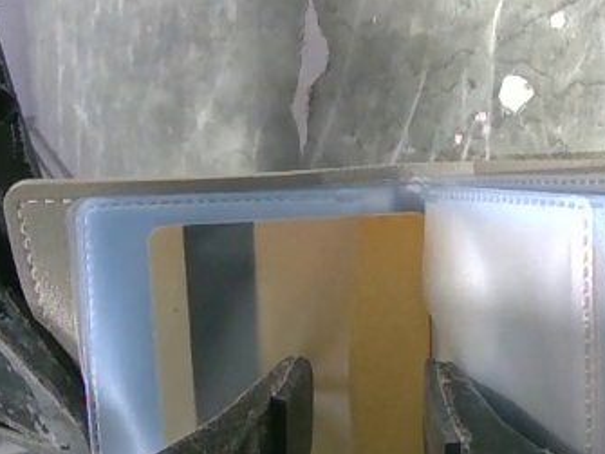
**Question:** Give me the range from the camera to the point at x=156, y=161. Give it in cm. Format: JSON
**Answer:** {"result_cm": 35.3}

**Question:** Is the point at x=31, y=199 more remote from the camera than the point at x=530, y=199? Format: JSON
**Answer:** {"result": true}

**Question:** What distance separates the point at x=188, y=442 from the camera (cm)? Format: JSON
**Answer:** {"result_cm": 10.7}

**Question:** what is distance of the point at x=185, y=319 to the camera
Give it in cm. Format: JSON
**Answer:** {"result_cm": 14.4}

**Question:** How far away does the point at x=356, y=64 sit from the point where this was shot (cm)? Format: JSON
**Answer:** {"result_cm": 18.6}

**Question:** What's the range from the camera to the point at x=560, y=100 (cm)? Format: JSON
**Answer:** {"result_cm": 12.6}

